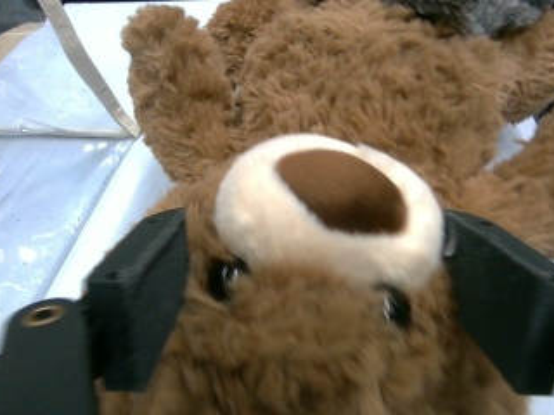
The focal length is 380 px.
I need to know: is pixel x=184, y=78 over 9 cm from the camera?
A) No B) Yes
B
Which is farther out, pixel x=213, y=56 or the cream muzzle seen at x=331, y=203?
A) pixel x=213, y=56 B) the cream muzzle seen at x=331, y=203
A
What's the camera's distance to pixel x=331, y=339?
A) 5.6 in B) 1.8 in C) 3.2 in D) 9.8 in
C
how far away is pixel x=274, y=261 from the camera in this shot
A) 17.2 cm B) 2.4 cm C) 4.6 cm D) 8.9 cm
D
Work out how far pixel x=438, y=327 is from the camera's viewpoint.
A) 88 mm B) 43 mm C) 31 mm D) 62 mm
A
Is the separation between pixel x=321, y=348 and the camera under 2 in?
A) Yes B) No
B
